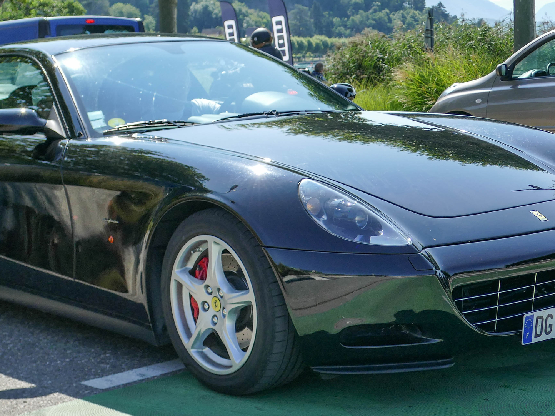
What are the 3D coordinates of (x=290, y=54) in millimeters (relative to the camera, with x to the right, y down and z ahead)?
(357, -4180, 25656)

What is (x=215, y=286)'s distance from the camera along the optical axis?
352cm

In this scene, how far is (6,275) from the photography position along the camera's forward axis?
4.54 m

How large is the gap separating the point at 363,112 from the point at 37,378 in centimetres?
201

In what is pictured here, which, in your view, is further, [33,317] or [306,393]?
[33,317]

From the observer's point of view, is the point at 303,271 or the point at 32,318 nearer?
the point at 303,271

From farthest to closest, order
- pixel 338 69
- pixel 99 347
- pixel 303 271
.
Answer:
pixel 338 69
pixel 99 347
pixel 303 271

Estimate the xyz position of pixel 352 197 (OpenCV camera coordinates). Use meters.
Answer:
(0.27, -0.04, 3.36)

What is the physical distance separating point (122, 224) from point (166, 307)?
394 mm

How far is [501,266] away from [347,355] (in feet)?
1.98

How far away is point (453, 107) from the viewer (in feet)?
36.1

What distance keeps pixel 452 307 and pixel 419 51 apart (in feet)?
52.0

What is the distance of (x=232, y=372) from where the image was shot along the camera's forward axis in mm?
3490

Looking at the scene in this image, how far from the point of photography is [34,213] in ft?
14.1

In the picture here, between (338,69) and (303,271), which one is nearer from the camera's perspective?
(303,271)

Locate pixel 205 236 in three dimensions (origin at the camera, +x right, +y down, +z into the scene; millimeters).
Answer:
(-267, 106, 3517)

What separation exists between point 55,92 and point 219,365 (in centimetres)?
162

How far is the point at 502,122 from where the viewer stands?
467 cm

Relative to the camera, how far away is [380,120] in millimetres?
4474

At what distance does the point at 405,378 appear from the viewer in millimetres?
3649

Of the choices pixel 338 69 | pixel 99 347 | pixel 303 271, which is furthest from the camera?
pixel 338 69

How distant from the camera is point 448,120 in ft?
15.5

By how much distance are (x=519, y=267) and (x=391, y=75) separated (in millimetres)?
14829
